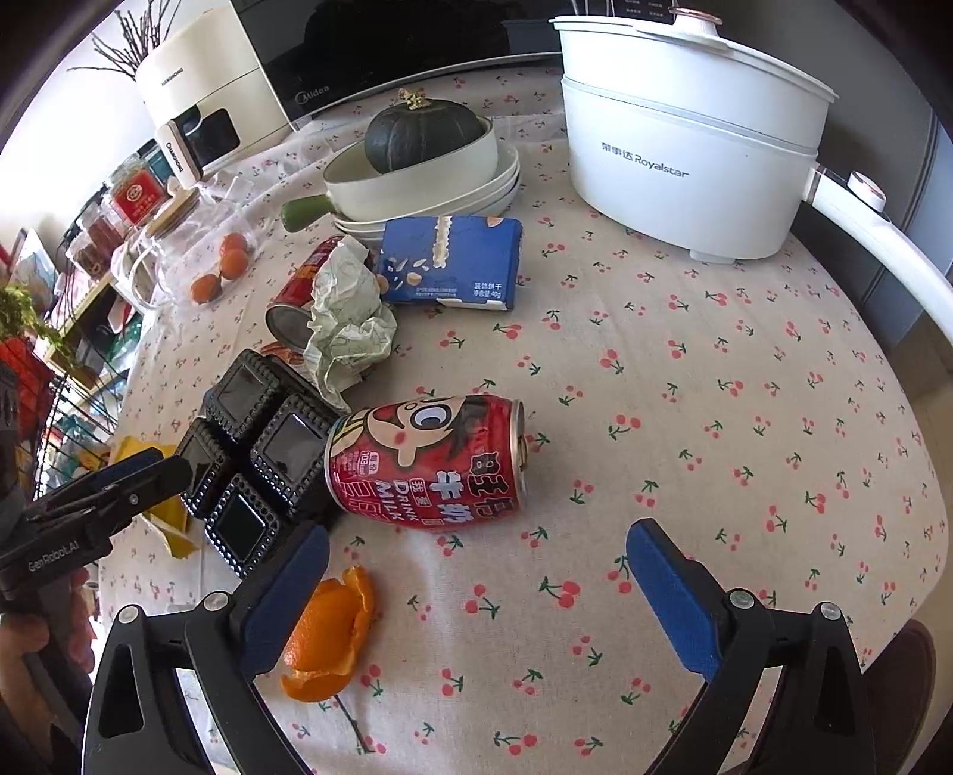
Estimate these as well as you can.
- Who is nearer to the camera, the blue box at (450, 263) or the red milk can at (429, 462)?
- the red milk can
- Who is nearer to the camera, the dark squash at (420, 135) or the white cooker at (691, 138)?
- the white cooker
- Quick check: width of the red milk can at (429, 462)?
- 5.6 centimetres
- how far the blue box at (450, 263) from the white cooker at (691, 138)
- 17.8 centimetres
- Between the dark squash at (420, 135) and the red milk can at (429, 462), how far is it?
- 24.1 centimetres
